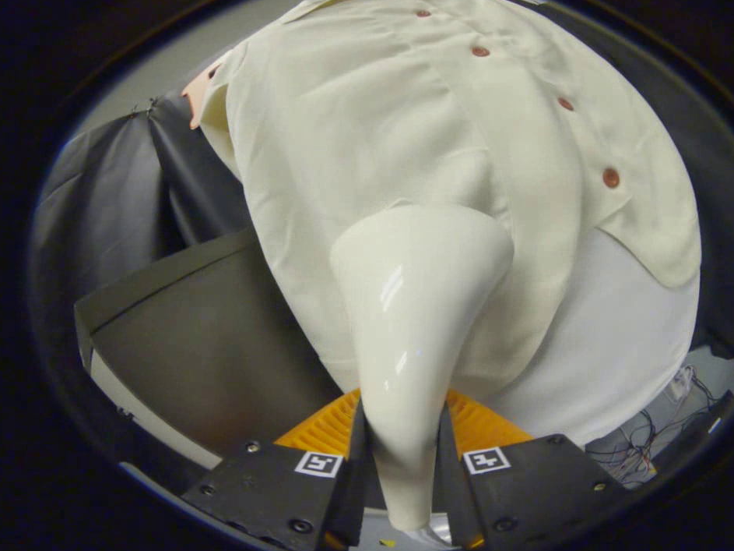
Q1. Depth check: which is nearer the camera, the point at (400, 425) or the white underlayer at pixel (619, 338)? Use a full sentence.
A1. Of the two, the point at (400, 425) and the white underlayer at pixel (619, 338), the one nearest the camera is the point at (400, 425).

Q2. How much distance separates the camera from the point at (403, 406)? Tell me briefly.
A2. The depth of the point at (403, 406) is 0.091 m.

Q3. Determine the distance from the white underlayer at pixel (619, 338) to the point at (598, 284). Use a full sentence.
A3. A string stretched from the white underlayer at pixel (619, 338) to the point at (598, 284) would measure 0.060 m.

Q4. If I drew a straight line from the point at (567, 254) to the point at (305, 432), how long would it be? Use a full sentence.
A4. The straight-line distance between the point at (567, 254) and the point at (305, 432) is 0.186 m.

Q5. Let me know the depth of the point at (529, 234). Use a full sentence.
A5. From the lens, the point at (529, 234) is about 0.137 m away.

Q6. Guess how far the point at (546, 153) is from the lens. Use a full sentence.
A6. From the viewpoint of this photo, the point at (546, 153) is 0.114 m away.

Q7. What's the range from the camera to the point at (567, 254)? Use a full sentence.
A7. The z-distance from the camera to the point at (567, 254) is 0.128 m.

